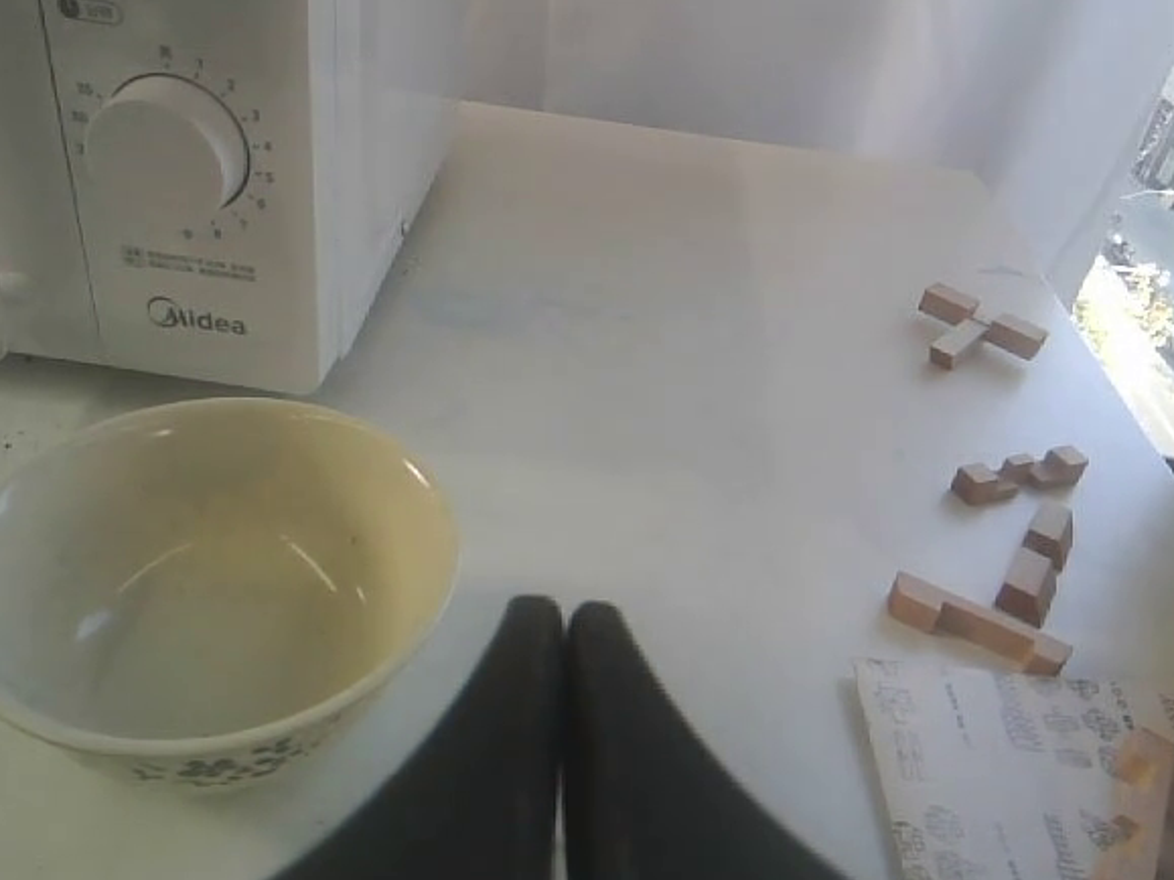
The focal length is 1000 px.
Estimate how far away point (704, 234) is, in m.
0.583
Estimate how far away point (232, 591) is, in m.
0.317
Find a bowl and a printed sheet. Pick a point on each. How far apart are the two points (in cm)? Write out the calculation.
Bowl: at (193, 570), depth ≈ 31.9 cm
Printed sheet: at (1014, 775), depth ≈ 29.6 cm
Difference in the image plane ≈ 25.6 cm
Depth difference = 31.9 - 29.6 = 2.3 cm
Distance = sqrt(difference in the image plane^2 + depth difference^2) = sqrt(25.6^2 + 2.3^2) = 25.7 cm
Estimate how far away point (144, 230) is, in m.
0.346
